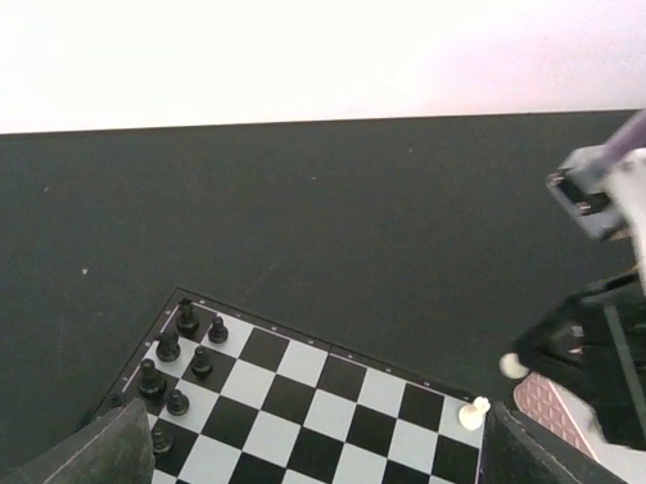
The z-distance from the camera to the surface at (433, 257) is 0.50 m.
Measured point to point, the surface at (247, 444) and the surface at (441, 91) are 0.52 m apart.
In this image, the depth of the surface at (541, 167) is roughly 0.63 m.
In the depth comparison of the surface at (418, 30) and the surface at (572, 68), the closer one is the surface at (418, 30).
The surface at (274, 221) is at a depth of 0.50 m.
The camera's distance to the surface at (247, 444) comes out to 0.34 m.
